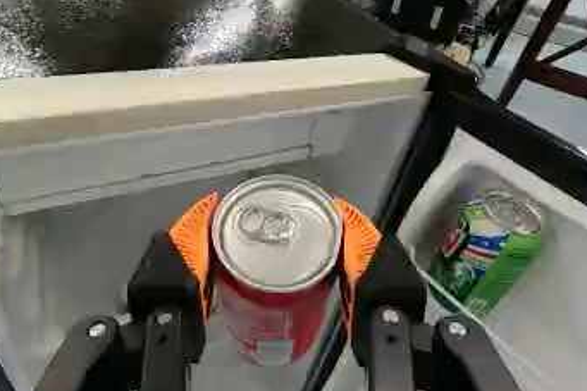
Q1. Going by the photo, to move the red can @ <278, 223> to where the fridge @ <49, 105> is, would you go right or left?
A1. left

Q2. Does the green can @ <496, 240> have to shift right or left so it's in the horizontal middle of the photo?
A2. left

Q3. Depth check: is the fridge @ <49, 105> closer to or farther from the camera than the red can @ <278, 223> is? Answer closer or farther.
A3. farther

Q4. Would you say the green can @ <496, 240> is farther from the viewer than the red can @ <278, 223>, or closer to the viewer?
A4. farther

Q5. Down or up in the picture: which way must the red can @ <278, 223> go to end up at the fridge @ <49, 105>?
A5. up

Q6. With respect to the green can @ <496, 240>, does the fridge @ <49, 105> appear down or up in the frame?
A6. up

